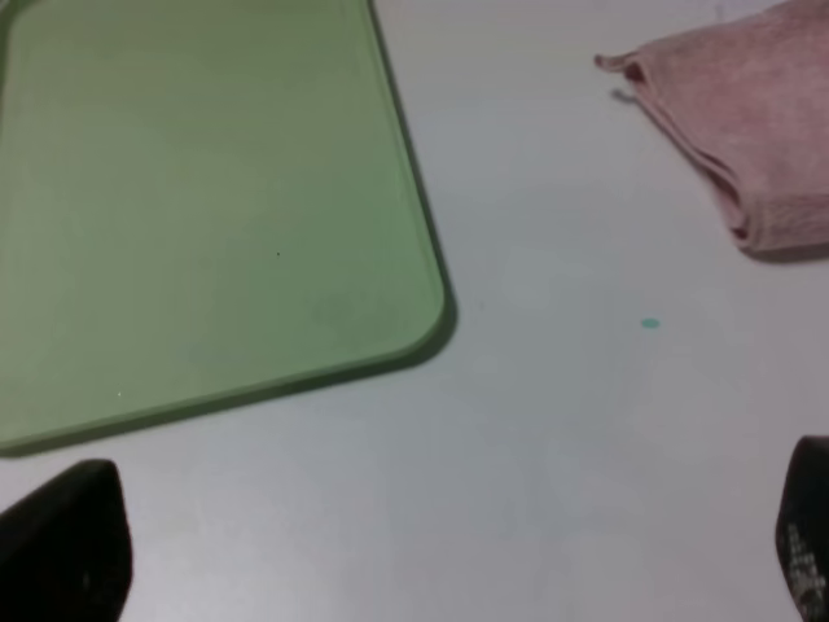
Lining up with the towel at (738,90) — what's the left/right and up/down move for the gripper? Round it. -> 7 inches right, 1 inch up
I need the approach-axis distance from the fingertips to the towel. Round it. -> about 14 inches
